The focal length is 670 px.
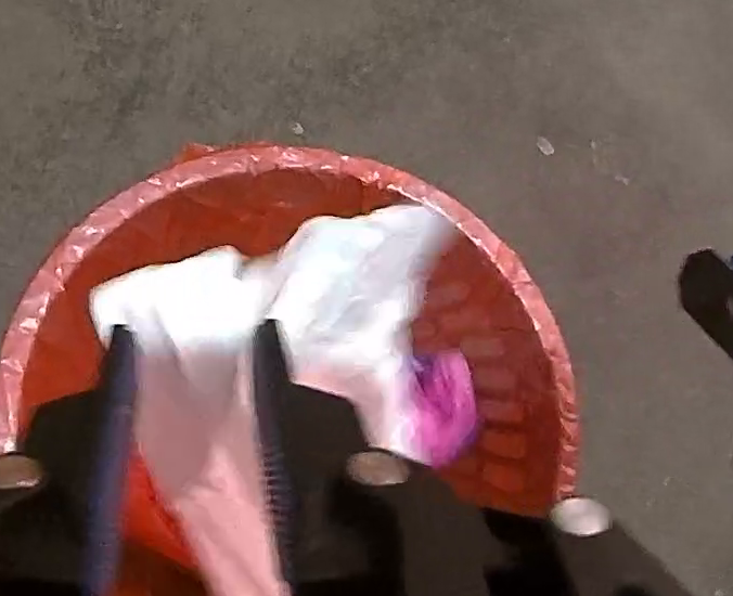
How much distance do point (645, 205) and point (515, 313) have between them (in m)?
0.50

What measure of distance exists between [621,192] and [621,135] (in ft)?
0.28

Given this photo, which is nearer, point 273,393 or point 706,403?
point 273,393

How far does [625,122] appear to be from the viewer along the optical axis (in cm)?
80.6

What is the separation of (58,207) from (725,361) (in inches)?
29.74

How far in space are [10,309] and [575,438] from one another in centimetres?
47.4

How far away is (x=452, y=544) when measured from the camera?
7.4cm

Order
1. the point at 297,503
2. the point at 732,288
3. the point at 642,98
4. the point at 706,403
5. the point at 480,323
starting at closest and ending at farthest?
1. the point at 297,503
2. the point at 732,288
3. the point at 480,323
4. the point at 706,403
5. the point at 642,98

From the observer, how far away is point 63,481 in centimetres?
7.8

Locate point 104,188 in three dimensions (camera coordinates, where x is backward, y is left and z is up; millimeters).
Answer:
(-600, 250, 103)

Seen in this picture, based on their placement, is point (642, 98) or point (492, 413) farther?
point (642, 98)

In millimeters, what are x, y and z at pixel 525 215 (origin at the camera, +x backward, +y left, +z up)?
(-709, -174, 83)

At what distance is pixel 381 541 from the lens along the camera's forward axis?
78 mm

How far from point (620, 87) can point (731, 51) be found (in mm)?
323

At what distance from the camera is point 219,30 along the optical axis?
702 mm

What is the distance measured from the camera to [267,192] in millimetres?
344

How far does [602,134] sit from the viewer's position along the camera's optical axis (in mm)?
787

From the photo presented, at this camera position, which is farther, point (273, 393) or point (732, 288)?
point (732, 288)

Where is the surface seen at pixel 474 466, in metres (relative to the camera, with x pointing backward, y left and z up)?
(-0.376, -0.065, -0.097)

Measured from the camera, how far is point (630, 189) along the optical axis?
0.77m

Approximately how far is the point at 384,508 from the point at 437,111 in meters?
0.70

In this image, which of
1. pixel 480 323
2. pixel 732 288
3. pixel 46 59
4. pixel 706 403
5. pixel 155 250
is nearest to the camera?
pixel 732 288

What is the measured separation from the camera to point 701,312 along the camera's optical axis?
0.548 ft
